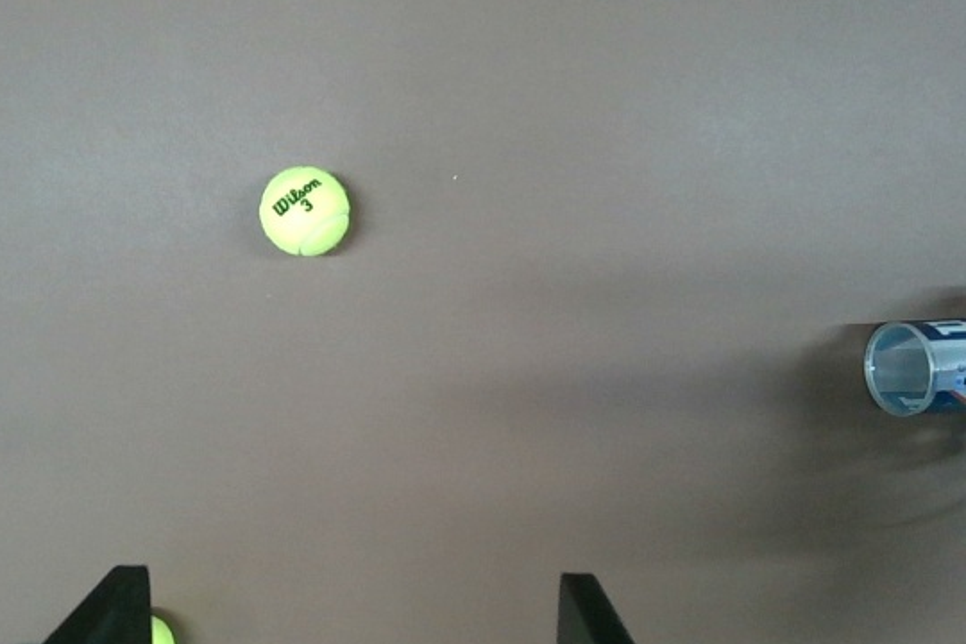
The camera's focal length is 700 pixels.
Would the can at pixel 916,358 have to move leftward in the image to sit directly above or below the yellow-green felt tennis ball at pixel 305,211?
Yes
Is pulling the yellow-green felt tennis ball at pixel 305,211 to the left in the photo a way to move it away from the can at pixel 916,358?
Yes
